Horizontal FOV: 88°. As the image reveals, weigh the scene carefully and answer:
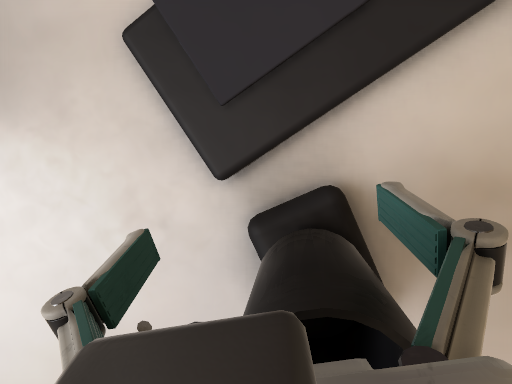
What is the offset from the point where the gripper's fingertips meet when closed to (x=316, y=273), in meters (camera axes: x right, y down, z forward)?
(0.026, 0.020, -0.040)

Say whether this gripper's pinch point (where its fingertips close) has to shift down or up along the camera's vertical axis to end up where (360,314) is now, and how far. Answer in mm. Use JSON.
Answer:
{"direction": "down", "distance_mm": 30}

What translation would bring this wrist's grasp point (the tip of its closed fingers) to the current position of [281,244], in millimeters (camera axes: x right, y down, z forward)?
(15, 19, 29)

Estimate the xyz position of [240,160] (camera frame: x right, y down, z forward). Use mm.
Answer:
(-13, -26, 223)

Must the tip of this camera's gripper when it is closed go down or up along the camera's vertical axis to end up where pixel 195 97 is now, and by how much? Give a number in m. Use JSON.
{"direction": "up", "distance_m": 0.097}

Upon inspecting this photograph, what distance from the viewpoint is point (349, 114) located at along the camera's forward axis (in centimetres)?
23.0

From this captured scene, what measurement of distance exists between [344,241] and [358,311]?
0.095 meters

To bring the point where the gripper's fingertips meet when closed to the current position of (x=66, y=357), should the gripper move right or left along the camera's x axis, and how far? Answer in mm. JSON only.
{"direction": "left", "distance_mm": 71}

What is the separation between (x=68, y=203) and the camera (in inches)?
10.56

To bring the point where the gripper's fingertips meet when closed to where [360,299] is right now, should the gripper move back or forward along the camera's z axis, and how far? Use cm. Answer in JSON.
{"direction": "back", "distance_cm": 5.8}

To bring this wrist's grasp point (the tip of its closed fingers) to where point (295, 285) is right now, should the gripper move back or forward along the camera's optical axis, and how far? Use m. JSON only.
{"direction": "back", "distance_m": 0.048}

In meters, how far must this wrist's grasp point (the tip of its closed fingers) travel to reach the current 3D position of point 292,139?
0.098

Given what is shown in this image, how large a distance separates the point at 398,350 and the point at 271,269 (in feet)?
0.251

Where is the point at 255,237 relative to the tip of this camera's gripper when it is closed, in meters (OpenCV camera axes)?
(-0.004, 0.018, 0.053)

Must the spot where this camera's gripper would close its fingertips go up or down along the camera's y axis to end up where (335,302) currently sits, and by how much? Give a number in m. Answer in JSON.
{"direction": "down", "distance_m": 0.026}

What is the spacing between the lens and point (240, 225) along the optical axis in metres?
0.254

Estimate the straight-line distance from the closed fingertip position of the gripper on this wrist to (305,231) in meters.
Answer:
0.053

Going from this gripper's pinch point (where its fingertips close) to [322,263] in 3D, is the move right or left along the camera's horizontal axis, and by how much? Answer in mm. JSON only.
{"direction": "right", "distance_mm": 32}

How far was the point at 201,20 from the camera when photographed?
0.675 ft

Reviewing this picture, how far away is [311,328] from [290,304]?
112mm
